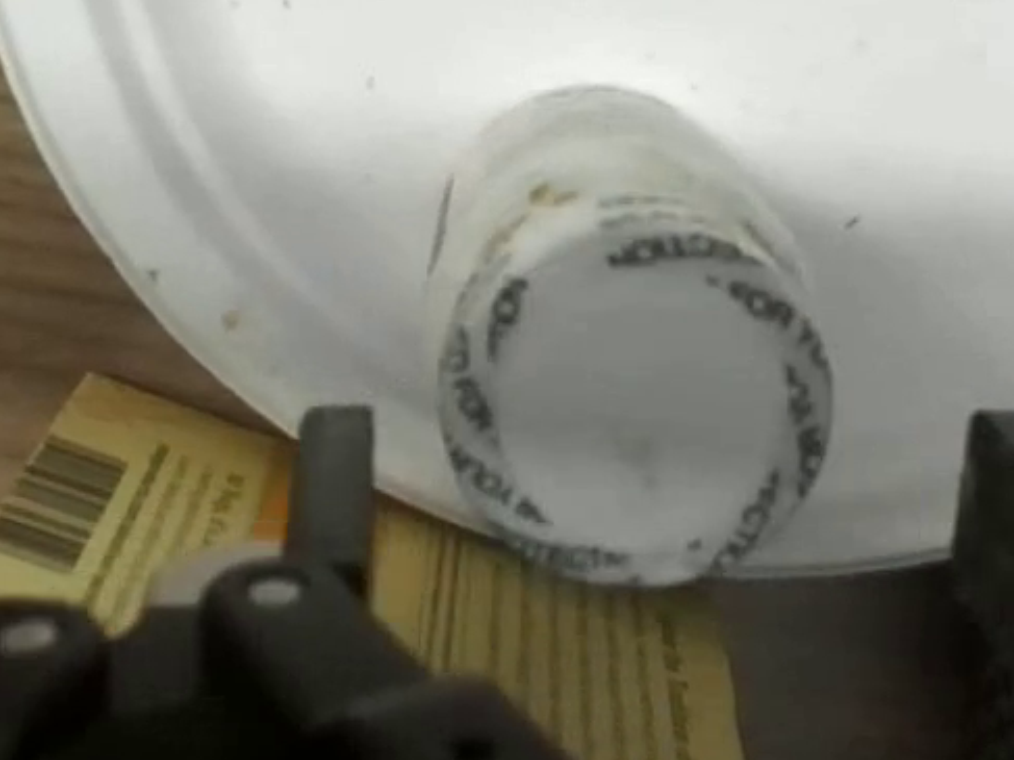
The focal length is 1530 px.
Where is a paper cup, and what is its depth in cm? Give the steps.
Pixel: (631, 369)
Endpoints: (438, 387), (805, 285)
Apparent size = sqrt((805 - 438)^2 + (387 - 285)^2) = 381 px
Physical size ≈ 3.8 cm
Distance = focal length * physical size / apparent size = 1530 * 3.8 / 381 = 15.3 cm
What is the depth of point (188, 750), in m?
0.114
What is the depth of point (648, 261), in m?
0.149
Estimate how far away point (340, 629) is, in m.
0.116
